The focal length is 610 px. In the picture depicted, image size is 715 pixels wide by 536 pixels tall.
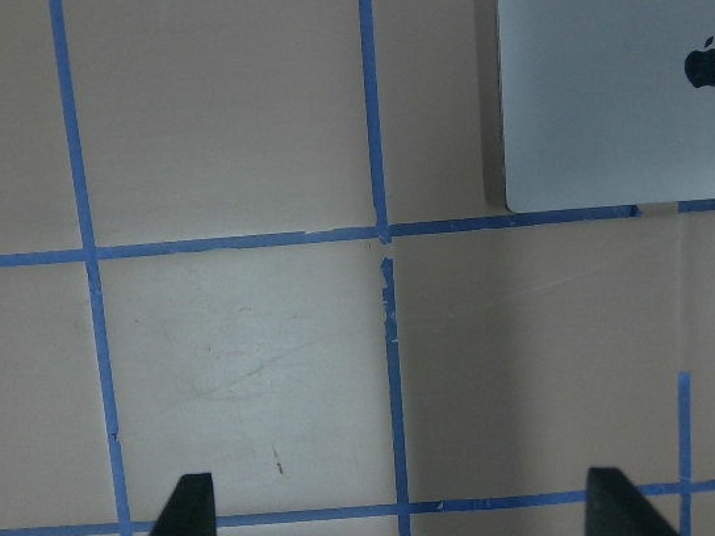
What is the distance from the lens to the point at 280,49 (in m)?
0.477

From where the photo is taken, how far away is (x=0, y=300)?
0.502 meters

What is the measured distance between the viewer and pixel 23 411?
20.27 inches

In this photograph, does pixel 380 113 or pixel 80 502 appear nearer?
pixel 380 113

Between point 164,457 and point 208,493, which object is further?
point 164,457

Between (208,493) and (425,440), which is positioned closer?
(208,493)

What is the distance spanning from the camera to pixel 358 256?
499 mm

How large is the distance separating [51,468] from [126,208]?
9.28 inches

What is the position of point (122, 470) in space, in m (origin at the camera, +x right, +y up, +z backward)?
(-0.202, -0.175, -0.522)

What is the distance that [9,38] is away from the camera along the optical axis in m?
0.474

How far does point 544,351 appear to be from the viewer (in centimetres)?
51.0

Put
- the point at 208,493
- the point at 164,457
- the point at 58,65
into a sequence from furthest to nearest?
1. the point at 164,457
2. the point at 58,65
3. the point at 208,493

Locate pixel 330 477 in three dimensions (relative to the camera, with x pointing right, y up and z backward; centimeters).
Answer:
(-2.3, -18.0, -52.4)

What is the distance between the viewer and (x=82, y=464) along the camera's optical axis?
52.1 cm

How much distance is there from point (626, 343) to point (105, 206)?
1.451 ft

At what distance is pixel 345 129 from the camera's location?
48.6cm

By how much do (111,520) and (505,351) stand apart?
0.370 meters

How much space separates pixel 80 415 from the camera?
51.6cm

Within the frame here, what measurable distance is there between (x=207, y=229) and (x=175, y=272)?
0.045 metres

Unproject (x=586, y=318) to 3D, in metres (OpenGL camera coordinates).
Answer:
(0.189, -0.042, -0.506)

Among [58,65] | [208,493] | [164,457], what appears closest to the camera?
[208,493]

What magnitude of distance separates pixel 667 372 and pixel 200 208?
40.9 cm

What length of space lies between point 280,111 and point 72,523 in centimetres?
39.8
